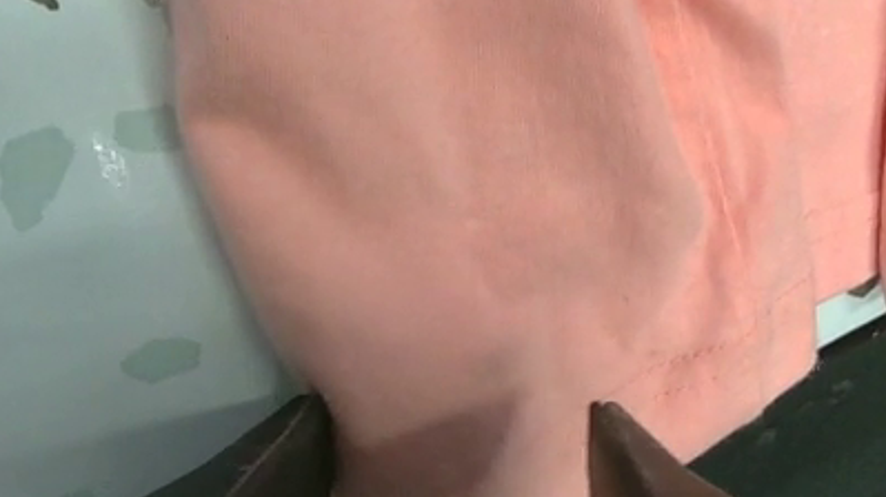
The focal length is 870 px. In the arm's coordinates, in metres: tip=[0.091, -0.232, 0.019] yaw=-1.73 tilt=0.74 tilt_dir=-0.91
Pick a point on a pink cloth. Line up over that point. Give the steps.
Pink cloth: pixel (591, 49)
Spot straight below the gripper: (445, 410)
Offset right in the picture ≈ 0.026 m
Offset up in the picture ≈ 0.061 m
Picture right, in the arm's axes = (cos(yaw), sin(yaw)) = (cos(-1.73), sin(-1.73)) = (-0.159, -0.987)
Picture up, in the arm's axes = (-sin(yaw), cos(yaw)) = (0.987, -0.159)
Move = offset right * picture right + offset up * picture up = 0.026 * (-0.159, -0.987) + 0.061 * (0.987, -0.159) = (0.056, -0.035) m
Target = tip + move = (0.091, -0.232) + (0.056, -0.035) = (0.147, -0.267) m
Distance to move = sqrt(0.056^2 + (-0.035)^2) = 0.066 m
Lined up before moving (within 0.02 m)? 0.066 >= 0.02, so no
